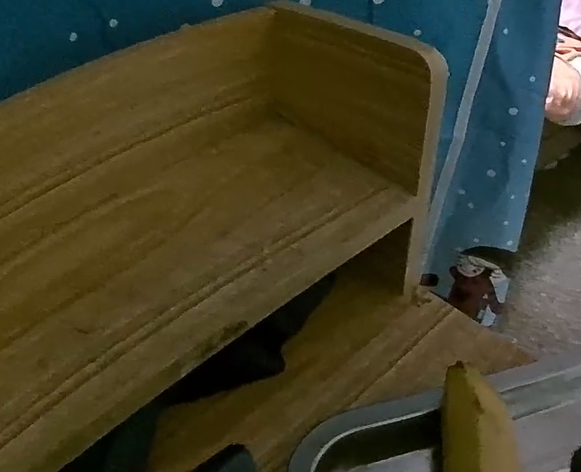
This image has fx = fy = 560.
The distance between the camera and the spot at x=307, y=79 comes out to 11.5 inches.
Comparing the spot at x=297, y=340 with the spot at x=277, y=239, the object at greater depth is the spot at x=297, y=340.
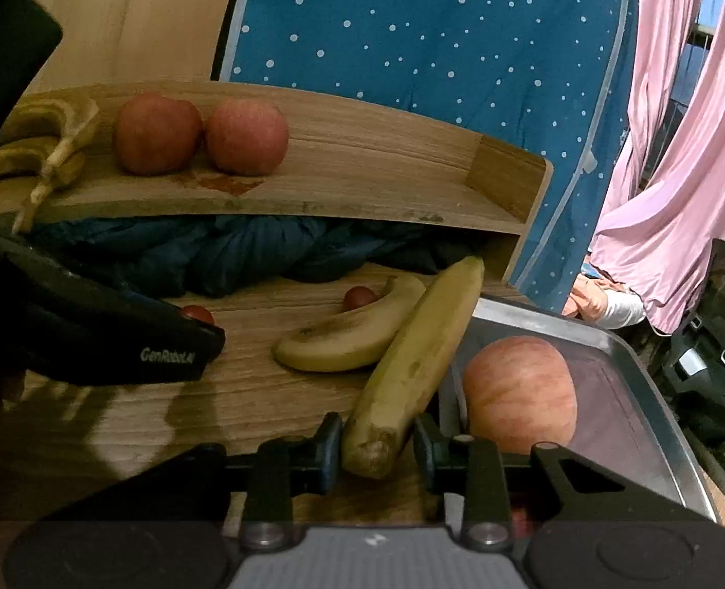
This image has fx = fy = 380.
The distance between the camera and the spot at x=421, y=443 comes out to 4.3 inches.
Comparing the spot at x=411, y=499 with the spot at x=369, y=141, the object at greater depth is the spot at x=369, y=141.
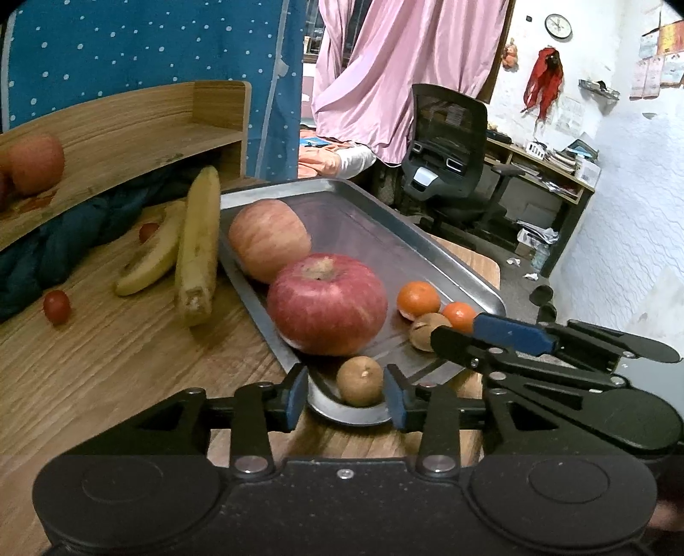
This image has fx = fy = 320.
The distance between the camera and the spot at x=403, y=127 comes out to 75.4 inches.
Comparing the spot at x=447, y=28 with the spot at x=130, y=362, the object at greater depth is the spot at x=447, y=28.
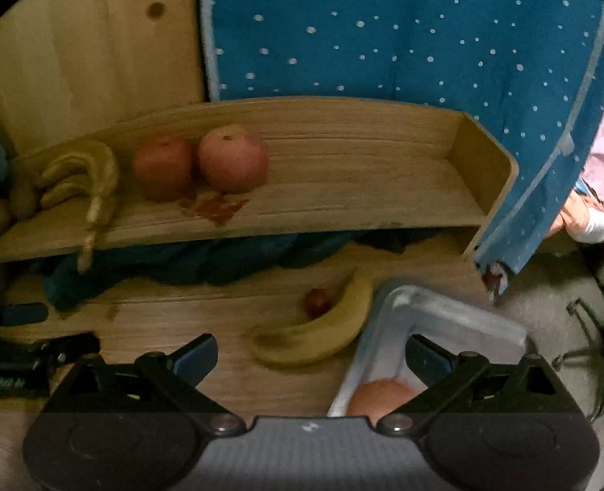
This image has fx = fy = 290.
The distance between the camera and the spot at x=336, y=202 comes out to 10.3 inches.
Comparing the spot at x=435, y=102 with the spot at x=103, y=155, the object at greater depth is the spot at x=435, y=102.
